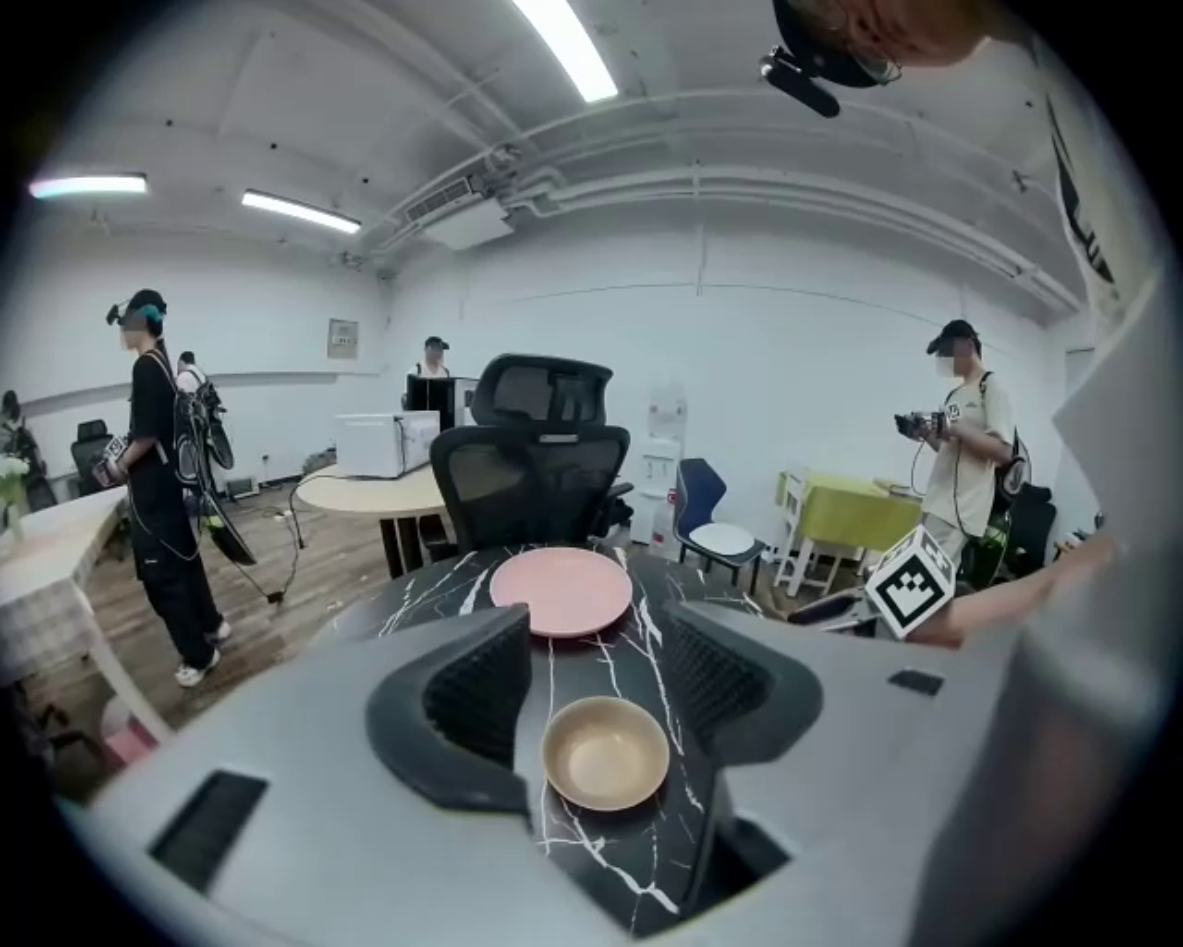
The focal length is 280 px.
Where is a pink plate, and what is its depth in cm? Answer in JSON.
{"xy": [573, 590], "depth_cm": 49.3}
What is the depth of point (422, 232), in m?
2.169
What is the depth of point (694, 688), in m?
0.068
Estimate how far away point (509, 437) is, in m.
0.571
